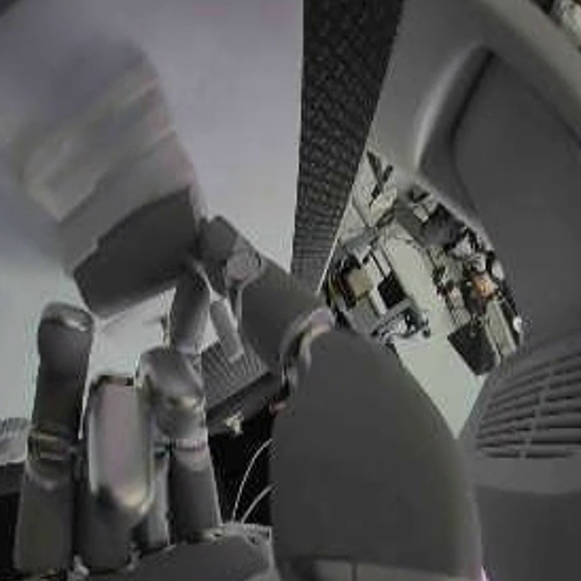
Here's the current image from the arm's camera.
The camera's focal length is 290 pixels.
Straight-line distance, the point at (26, 164) to the point at (34, 240)? (Unit: centimeters)
Somewhere around 3.4 centimetres.
In terms of distance to the camera, which is greater: the point at (98, 204) or the point at (34, 217)?
The point at (98, 204) is the more distant one.
Compute the depth of the point at (34, 240) in camera coordinates. (Unit: centimeters)
That's 9.3 centimetres.
Tell me the distance from the camera to the point at (425, 263). (Unit: centimeters)
Maybe 316.1 centimetres.
Depth to the point at (151, 194), please. (Unit: centimeters)
Roughly 12.6 centimetres from the viewpoint.
I'd like the distance from the camera to the point at (276, 132). (Unit: centimeters)
Approximately 15.5 centimetres.
Please tell me the depth of the point at (26, 164) as seen from the camera. (Unit: centimeters)
It's roughly 7.3 centimetres from the lens.
